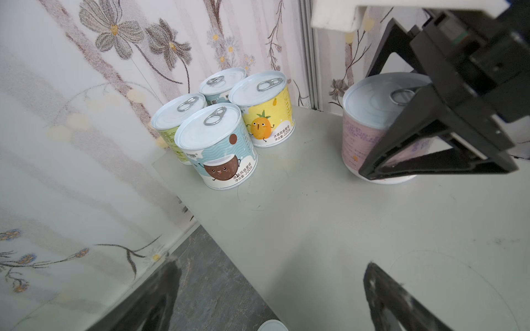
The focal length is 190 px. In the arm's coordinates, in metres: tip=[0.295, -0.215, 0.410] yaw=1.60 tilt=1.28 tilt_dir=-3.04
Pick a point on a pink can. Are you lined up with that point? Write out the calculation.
Pink can: pixel (374, 105)
Going straight down, the gripper lands at: (289, 298)
Error right in the picture ≈ 0.091 m
Error up in the picture ≈ 0.106 m
Picture right, in the arm's axes = (cos(yaw), sin(yaw)) = (cos(1.60), sin(1.60)) = (-0.029, 1.000)
Picture up, in the arm's axes = (-sin(yaw), cos(yaw)) = (-1.000, -0.029)
Move = error right * picture right + error up * picture up = 0.091 * (-0.029, 1.000) + 0.106 * (-1.000, -0.029) = (-0.109, 0.088) m
Target = tip + move = (0.295, -0.215) + (-0.109, 0.088) = (0.186, -0.127) m
Length of the move = sqrt((-0.109)^2 + 0.088^2) = 0.140 m
Lined up (within 0.02 m)? 0.140 >= 0.02, so no
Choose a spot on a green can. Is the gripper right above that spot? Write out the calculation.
Green can: pixel (174, 113)
Going straight down, the gripper lands at: (289, 298)
Error right in the picture ≈ -0.126 m
Error up in the picture ≈ 0.188 m
Picture right, in the arm's axes = (cos(yaw), sin(yaw)) = (cos(1.60), sin(1.60)) = (-0.029, 1.000)
Picture up, in the arm's axes = (-sin(yaw), cos(yaw)) = (-1.000, -0.029)
Move = error right * picture right + error up * picture up = -0.126 * (-0.029, 1.000) + 0.188 * (-1.000, -0.029) = (-0.184, -0.131) m
Target = tip + move = (0.295, -0.215) + (-0.184, -0.131) = (0.111, -0.346) m
Length of the move = sqrt((-0.184)^2 + (-0.131)^2) = 0.226 m
Lined up (within 0.02 m)? 0.226 >= 0.02, so no
